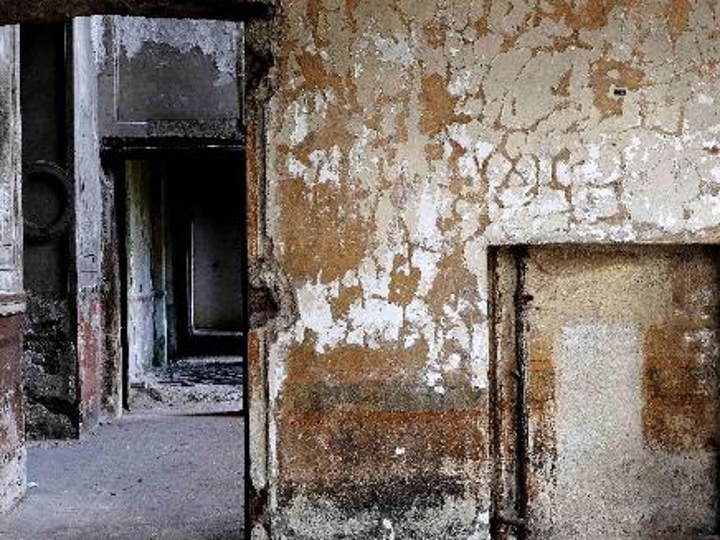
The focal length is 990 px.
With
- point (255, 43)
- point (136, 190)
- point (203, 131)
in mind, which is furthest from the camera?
point (136, 190)

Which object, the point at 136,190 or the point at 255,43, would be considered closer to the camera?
the point at 255,43

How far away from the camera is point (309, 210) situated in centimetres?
416

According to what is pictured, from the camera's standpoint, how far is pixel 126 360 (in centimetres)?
934

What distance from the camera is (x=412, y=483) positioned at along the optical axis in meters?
4.17

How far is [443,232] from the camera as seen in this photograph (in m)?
4.21

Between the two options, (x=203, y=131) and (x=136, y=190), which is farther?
(x=136, y=190)

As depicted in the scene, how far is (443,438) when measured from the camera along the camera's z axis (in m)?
4.19

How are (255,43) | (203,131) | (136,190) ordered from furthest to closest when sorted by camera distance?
(136,190)
(203,131)
(255,43)

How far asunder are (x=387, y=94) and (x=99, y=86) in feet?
16.1

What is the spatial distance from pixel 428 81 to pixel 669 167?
1098 mm

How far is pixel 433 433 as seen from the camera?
418 cm

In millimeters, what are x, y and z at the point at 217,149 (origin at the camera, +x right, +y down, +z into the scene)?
(-1229, -1036, 8473)

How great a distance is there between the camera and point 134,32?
27.5 feet

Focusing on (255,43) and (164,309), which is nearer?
(255,43)

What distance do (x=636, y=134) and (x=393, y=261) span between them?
3.85ft

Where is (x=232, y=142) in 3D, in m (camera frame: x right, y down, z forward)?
(-1.09, -1.09, 8.42)

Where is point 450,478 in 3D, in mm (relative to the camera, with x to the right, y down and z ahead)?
(382, 884, 4180)

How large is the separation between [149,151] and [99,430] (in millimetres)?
2448

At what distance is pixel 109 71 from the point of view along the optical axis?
8441 millimetres

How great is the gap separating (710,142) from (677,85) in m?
0.29

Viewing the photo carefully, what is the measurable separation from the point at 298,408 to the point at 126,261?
18.2 ft

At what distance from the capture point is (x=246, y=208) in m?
4.13
